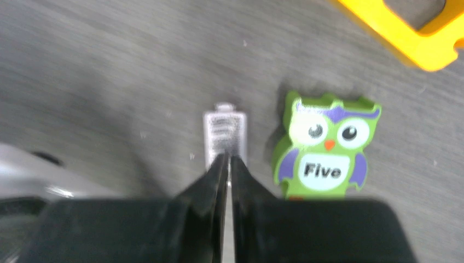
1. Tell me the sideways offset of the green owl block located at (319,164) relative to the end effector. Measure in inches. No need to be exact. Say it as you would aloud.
two inches right
